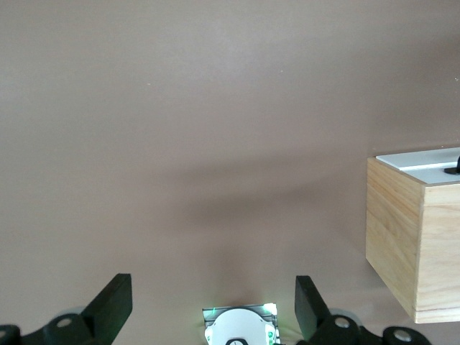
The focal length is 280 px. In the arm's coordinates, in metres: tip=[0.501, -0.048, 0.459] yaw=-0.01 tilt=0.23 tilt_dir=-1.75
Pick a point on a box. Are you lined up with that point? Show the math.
Box: at (412, 226)
Where the gripper would land: (235, 137)
Error right in the image ~ 0.300 m
Error up in the image ~ -0.120 m
Image right, in the arm's axes = (cos(yaw), sin(yaw)) = (cos(-0.01), sin(-0.01)) = (1.000, -0.010)
Image up, in the arm's axes = (-sin(yaw), cos(yaw)) = (0.010, 1.000)
Move = error right * image right + error up * image up = 0.300 * (1.000, -0.010) + (-0.120) * (0.010, 1.000) = (0.299, -0.123) m
New position = tip + move = (0.501, -0.048) + (0.299, -0.123) = (0.800, -0.171) m
Distance to move = sqrt(0.299**2 + (-0.123)**2) = 0.323 m
Lined up (within 0.02 m)? 0.323 >= 0.02, so no
